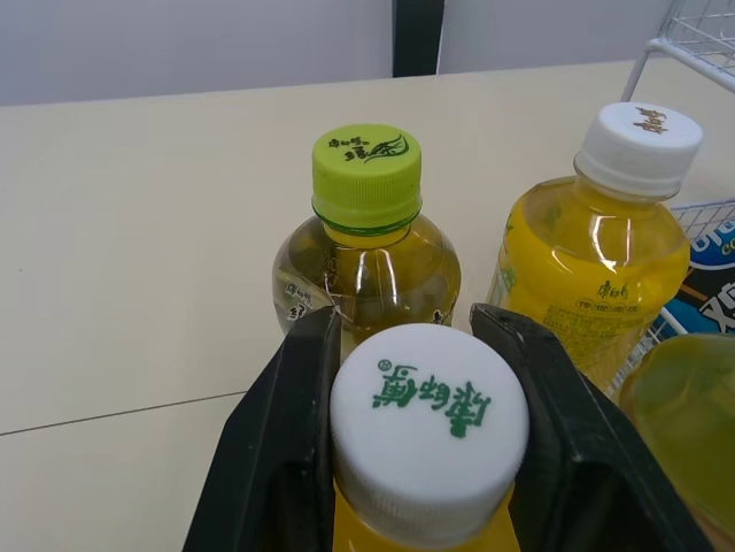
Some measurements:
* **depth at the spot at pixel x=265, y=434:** 61 mm.
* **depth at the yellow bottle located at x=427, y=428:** 66 mm.
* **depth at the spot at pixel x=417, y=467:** 63 mm.
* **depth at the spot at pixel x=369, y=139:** 121 mm.
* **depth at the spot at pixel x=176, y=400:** 240 mm.
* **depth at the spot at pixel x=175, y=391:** 244 mm.
